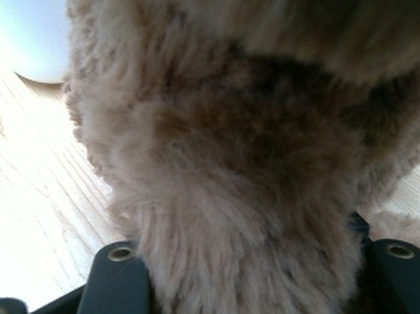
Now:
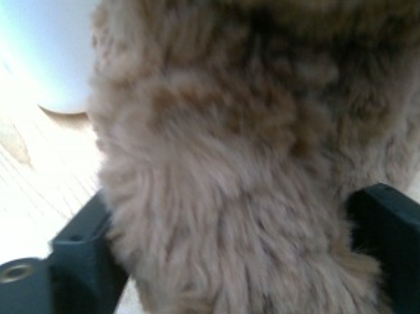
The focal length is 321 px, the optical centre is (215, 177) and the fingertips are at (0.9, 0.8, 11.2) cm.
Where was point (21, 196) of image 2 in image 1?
out of view
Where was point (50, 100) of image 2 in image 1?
[28, 68]
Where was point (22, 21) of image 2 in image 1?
out of view
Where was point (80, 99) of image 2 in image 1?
[59, 67]
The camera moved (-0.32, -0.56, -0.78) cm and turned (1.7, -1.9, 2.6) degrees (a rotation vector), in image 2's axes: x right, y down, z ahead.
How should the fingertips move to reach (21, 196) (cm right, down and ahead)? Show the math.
Match in image 1: out of view, so can't triangulate
Estimated depth ≈ 17.5 cm
Right of the camera = (x − centre x) × depth ÷ focal length = (21 − 215) × 17.5 ÷ 321 = -10.6 cm
Down from the camera = (y − centre y) × depth ÷ focal length = (196 − 177) × 17.5 ÷ 321 = 1.0 cm
From the fingertips = (right, down, depth) − fingertips = (-10.6, 1.0, 17.5) − (0.9, 0.8, 11.2) = (-11.5, 0.2, 6.3) cm
Would closing now pinch that exact spot? no
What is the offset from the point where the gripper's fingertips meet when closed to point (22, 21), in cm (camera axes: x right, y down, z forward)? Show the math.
Match in image 1: out of view, so can't triangulate
Estimated depth ≈ 15.6 cm
Right of the camera ≈ -9.5 cm
Down from the camera ≈ -7.7 cm
From the fingertips = (right, down, depth) − fingertips = (-9.5, -7.7, 15.6) − (0.9, 0.8, 11.2) = (-10.4, -8.5, 4.4) cm
Would closing now pinch that exact spot? no
